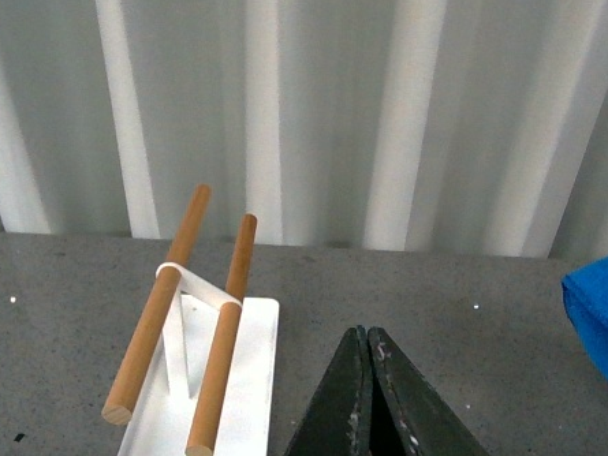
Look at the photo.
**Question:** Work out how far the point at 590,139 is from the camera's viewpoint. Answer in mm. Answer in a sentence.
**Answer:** The point at 590,139 lies at roughly 612 millimetres from the camera.

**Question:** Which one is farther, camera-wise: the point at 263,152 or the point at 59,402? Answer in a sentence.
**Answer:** Seen from the camera, of the point at 263,152 and the point at 59,402 the further one is the point at 263,152.

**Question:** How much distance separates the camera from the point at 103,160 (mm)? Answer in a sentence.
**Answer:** The point at 103,160 lies at roughly 658 millimetres from the camera.

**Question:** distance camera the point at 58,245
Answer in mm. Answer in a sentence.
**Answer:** The point at 58,245 lies at roughly 643 millimetres from the camera.

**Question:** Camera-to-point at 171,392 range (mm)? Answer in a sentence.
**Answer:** The z-distance from the camera to the point at 171,392 is 445 millimetres.

